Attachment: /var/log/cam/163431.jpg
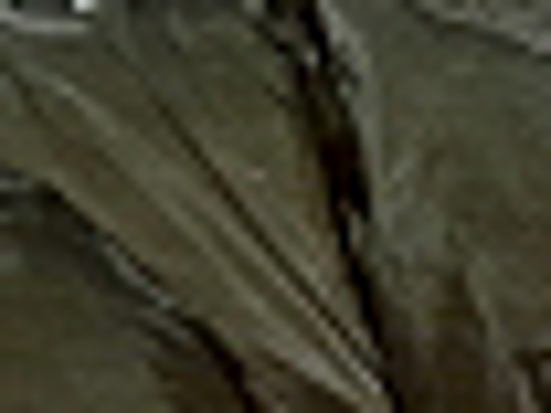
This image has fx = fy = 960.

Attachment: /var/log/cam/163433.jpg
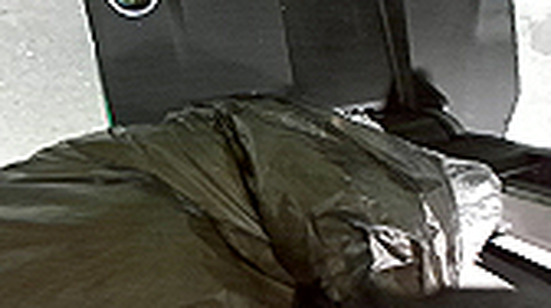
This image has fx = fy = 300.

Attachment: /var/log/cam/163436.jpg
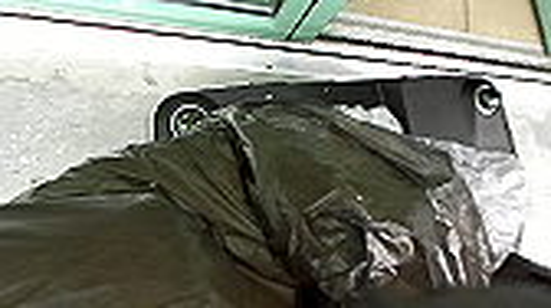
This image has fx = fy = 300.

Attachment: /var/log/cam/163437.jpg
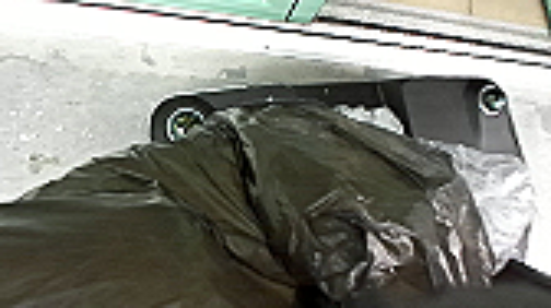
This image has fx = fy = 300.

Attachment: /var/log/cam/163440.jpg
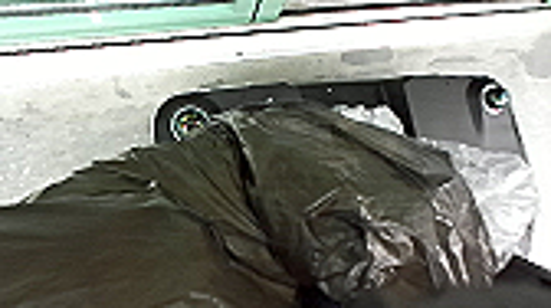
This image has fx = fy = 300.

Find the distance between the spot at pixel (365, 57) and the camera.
33.7 in
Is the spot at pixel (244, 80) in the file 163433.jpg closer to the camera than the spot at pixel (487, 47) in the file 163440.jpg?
Yes
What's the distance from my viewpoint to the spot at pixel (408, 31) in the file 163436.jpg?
33.6 in
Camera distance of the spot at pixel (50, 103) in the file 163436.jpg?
25.5 in
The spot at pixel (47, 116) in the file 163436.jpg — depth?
25.4 in
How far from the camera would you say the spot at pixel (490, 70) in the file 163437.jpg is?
36.8 in
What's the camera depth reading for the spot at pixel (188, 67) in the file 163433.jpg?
14.4 in
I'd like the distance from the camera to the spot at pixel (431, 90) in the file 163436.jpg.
21.4 in
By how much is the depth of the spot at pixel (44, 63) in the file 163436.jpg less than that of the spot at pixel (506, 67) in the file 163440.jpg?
8.7 in
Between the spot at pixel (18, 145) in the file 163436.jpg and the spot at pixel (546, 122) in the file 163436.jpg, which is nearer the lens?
The spot at pixel (18, 145) in the file 163436.jpg
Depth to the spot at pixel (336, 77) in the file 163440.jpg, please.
31.2 in
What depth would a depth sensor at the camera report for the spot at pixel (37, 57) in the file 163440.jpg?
26.5 in
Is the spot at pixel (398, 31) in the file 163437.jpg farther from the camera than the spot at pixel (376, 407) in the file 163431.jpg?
Yes
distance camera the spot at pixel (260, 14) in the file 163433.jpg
15.4 in
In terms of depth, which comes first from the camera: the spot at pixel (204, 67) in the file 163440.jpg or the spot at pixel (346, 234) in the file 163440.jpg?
The spot at pixel (346, 234) in the file 163440.jpg
